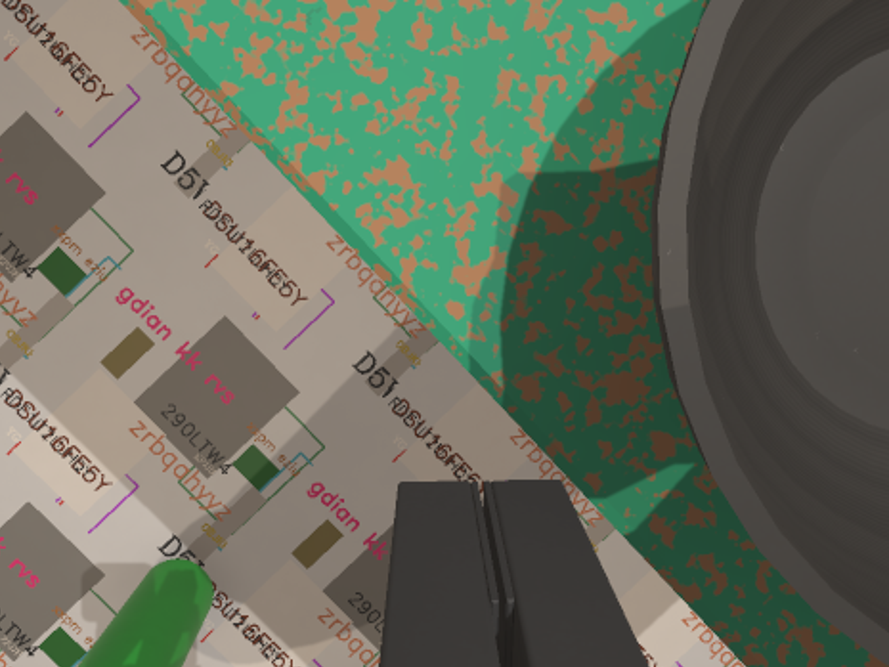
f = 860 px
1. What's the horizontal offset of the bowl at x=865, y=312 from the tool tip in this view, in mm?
59 millimetres right
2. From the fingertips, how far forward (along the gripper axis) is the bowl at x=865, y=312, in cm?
2.1 centimetres
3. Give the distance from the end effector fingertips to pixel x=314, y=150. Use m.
0.060 metres
